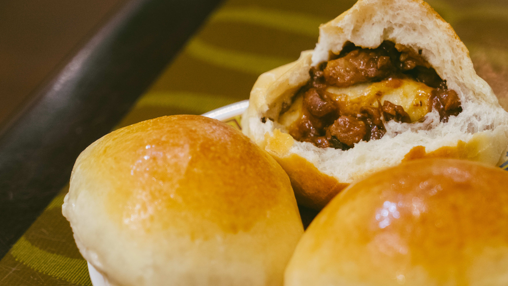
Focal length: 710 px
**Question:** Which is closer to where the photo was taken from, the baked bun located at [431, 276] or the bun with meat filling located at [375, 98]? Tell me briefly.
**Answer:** That's the baked bun.

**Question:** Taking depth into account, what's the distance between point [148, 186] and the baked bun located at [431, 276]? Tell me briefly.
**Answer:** roughly 3.6 inches

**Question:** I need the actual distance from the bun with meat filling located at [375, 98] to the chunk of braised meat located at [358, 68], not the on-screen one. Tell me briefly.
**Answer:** Roughly 0.6 inches in a straight line.

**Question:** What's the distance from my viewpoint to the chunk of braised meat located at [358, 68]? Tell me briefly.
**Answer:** Around 10.8 inches.

